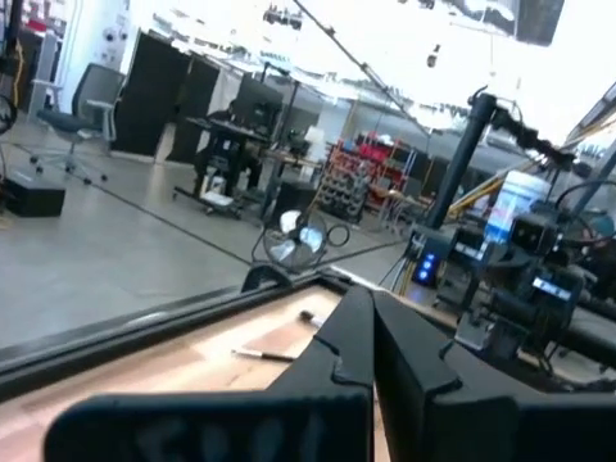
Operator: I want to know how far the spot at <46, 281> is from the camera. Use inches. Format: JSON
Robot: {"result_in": 66.4}
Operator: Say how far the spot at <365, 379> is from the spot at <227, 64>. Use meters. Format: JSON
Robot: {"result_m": 4.552}
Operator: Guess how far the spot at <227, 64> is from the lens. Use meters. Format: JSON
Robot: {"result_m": 4.215}
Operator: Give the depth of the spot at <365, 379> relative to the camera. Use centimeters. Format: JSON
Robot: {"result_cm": 6.1}
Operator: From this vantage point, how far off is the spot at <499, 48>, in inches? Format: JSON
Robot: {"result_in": 139.1}
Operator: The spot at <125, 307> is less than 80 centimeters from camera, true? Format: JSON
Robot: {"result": false}
